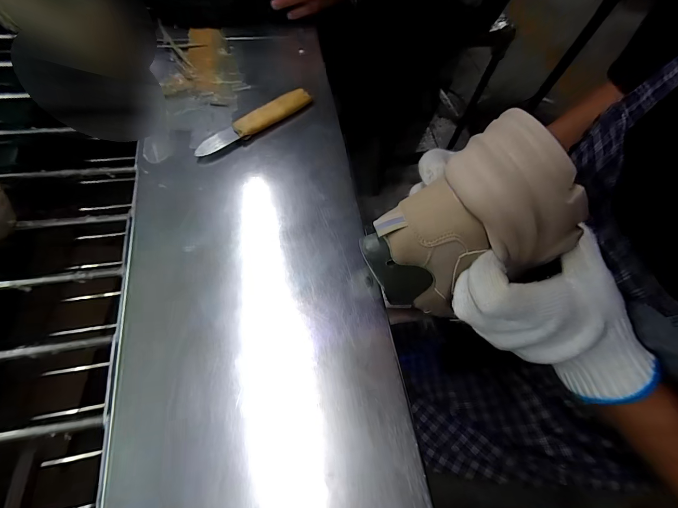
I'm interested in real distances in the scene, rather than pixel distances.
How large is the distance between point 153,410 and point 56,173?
1.034ft

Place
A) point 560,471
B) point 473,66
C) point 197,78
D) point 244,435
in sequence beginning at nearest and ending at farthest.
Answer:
1. point 244,435
2. point 560,471
3. point 197,78
4. point 473,66

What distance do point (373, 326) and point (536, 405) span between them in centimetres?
23.1

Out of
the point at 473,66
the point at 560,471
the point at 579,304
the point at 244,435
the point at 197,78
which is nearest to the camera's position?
the point at 579,304

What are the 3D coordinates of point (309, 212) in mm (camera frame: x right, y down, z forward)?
(-32, -45, 342)

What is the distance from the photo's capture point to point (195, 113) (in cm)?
39.1

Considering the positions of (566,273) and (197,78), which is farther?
(197,78)

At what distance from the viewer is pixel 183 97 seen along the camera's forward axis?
0.401m

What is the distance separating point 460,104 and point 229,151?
1646 mm

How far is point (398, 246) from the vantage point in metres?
0.249

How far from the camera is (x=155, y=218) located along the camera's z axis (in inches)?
12.70

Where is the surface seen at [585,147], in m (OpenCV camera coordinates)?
(0.200, -0.087, 0.257)

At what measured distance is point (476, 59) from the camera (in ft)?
5.056

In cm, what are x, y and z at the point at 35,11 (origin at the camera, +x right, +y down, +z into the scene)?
(-40.5, -32.4, 42.3)

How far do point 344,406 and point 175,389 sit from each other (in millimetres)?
141

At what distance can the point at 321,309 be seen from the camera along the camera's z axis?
29.8cm

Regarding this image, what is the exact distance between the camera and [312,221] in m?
0.337

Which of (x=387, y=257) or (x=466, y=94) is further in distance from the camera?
(x=466, y=94)

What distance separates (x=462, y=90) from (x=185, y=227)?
68.23 inches

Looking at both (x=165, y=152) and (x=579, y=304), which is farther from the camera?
(x=165, y=152)

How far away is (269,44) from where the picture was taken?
0.468 m

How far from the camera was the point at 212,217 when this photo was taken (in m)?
0.330

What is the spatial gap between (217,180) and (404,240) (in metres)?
0.222
